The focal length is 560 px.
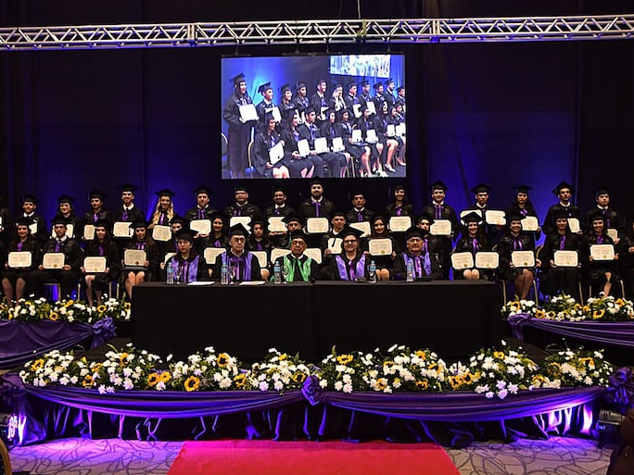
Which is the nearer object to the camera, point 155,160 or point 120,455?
point 120,455

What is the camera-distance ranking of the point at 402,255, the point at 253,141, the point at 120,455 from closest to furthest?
1. the point at 120,455
2. the point at 402,255
3. the point at 253,141

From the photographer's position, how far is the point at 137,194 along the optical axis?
10414 mm

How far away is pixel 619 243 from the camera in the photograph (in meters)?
8.44

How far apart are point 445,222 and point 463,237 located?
0.35 meters

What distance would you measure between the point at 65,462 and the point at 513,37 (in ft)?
26.2

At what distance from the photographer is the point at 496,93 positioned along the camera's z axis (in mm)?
10354

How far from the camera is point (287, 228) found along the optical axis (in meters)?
8.37

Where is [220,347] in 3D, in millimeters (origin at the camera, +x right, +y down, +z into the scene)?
(-836, 951, 4799)

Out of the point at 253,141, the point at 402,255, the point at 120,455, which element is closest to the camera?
the point at 120,455

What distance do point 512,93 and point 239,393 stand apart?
8354 millimetres

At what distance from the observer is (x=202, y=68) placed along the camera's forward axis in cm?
1037

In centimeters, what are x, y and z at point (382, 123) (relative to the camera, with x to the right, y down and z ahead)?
(110, -191, 939)

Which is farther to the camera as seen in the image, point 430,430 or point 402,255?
point 402,255

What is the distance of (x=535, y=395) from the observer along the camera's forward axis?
13.8 feet

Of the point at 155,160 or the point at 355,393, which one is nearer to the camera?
the point at 355,393

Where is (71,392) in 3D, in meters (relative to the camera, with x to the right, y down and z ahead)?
(-1.89, 1.19, 4.28)

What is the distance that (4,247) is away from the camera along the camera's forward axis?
851 cm

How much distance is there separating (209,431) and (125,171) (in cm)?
730

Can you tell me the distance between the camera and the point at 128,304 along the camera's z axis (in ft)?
22.8

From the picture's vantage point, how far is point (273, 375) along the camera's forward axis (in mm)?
4241

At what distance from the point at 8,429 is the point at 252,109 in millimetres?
6617

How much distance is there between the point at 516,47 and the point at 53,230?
866 cm
